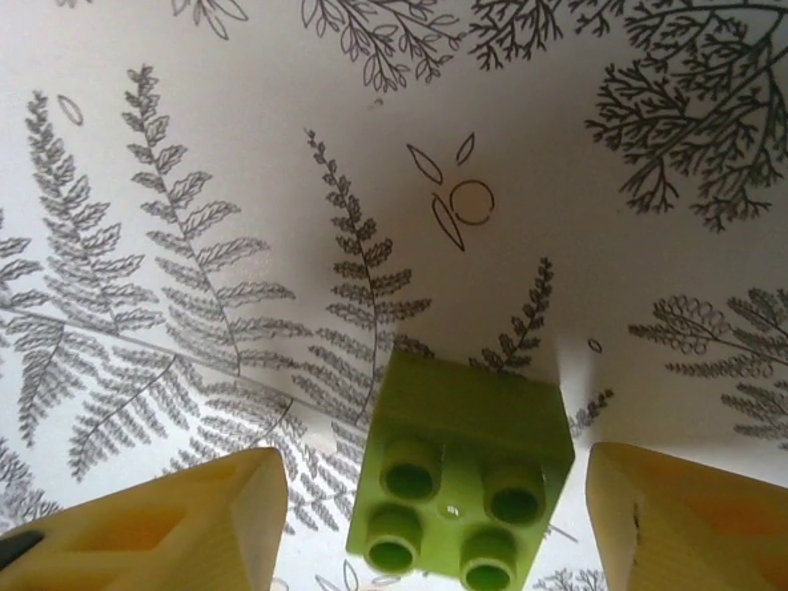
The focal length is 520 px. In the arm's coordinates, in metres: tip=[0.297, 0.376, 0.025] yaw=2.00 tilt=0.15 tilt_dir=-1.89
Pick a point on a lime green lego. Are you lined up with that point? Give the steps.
Lime green lego: at (469, 457)
Spot straight below the gripper: (436, 469)
Offset right in the picture ≈ 0.007 m
Offset up in the picture ≈ 0.010 m
Picture right, in the arm's axes = (cos(yaw), sin(yaw)) = (cos(2.00), sin(2.00)) = (-0.416, 0.909)
Picture up, in the arm's axes = (-sin(yaw), cos(yaw)) = (-0.909, -0.416)
Move = offset right × picture right + offset up × picture up = 0.007 × (-0.416, 0.909) + 0.010 × (-0.909, -0.416) = (-0.012, 0.002) m
Goal = tip + move = (0.297, 0.376) + (-0.012, 0.002) = (0.285, 0.378) m
Length of the move = √((-0.012)² + 0.002²) = 0.012 m
Lined up (within 0.02 m)? 0.012 < 0.02, so yes
